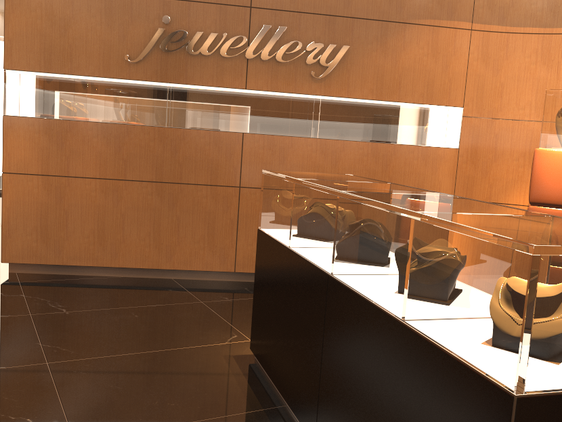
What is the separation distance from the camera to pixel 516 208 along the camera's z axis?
2315 millimetres

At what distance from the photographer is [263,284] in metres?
3.65

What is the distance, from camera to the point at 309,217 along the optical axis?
9.57 feet

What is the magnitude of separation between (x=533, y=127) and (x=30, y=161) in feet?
15.6

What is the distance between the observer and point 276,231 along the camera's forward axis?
3443mm

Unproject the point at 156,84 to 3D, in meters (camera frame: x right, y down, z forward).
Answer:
(-1.14, -1.16, 5.54)

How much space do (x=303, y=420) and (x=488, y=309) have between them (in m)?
1.59

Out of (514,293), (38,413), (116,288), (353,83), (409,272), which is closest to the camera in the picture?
(514,293)

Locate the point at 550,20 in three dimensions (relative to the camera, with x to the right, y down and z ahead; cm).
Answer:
(258, -182, 567)

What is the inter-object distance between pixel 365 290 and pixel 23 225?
14.0 ft

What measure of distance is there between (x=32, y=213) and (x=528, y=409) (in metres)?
5.04

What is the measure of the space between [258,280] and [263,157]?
219 cm

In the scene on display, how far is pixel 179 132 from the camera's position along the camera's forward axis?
5.62 m

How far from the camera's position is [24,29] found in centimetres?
536

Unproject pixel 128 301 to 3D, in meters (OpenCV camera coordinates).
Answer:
(-1.26, 0.75, 5.01)

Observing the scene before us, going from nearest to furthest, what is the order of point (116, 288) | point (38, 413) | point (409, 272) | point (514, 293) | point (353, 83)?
point (514, 293) → point (409, 272) → point (38, 413) → point (116, 288) → point (353, 83)

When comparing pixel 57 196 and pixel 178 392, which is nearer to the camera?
pixel 178 392

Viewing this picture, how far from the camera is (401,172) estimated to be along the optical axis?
5.89m

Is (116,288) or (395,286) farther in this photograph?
(116,288)

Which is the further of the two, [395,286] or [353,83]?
[353,83]

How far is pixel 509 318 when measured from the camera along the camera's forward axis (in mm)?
1487

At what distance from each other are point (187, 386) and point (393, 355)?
1714 millimetres

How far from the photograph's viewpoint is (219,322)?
4.61 meters
